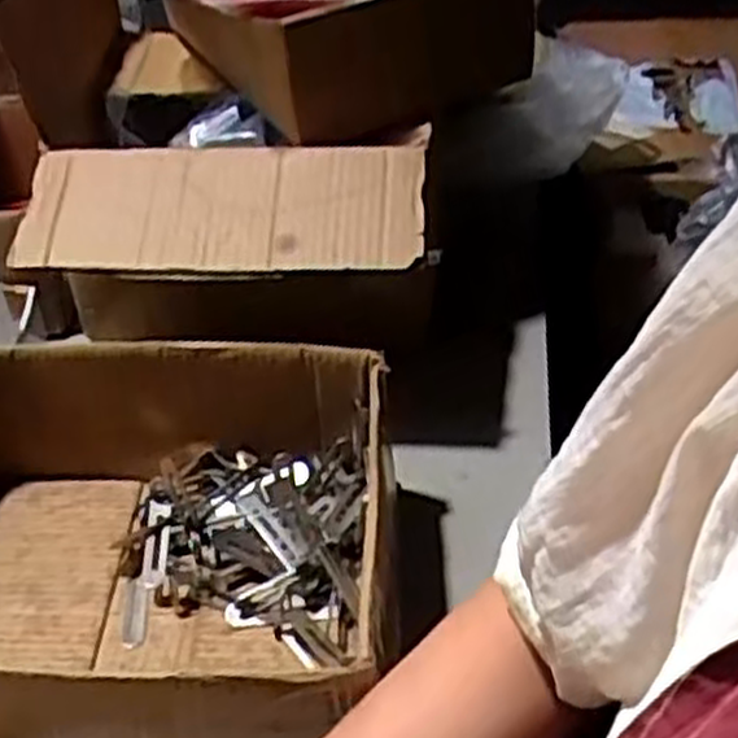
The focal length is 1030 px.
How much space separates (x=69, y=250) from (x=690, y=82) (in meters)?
1.095

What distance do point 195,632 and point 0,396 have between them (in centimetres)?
21.3

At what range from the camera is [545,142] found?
109.4cm

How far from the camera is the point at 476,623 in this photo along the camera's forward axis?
18.57 inches

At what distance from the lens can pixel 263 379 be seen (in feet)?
2.332

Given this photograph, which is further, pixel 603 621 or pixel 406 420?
pixel 406 420

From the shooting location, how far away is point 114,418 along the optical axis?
2.373 ft

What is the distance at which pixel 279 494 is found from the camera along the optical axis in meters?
0.709

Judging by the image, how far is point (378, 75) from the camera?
78.7 centimetres

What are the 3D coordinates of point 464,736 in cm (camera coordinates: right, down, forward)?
(4.1, 15.6, 44.3)

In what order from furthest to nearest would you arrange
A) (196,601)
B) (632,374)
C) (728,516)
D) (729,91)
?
(729,91)
(196,601)
(632,374)
(728,516)

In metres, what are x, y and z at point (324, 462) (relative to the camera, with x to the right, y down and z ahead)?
(-0.030, 0.064, 0.708)

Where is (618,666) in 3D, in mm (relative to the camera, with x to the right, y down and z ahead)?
(87, 104, 366)

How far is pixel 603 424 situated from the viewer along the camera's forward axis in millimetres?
338

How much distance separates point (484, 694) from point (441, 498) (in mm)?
308

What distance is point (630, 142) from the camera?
138.2 cm

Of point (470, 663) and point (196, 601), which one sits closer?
point (470, 663)

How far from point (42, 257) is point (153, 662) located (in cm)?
29.5

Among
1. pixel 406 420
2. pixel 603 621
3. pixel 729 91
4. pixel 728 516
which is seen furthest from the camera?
pixel 729 91

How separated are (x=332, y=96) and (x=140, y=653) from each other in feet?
1.371

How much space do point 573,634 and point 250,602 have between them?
1.052ft

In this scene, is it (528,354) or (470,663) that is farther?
(528,354)

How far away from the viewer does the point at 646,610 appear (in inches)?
13.61
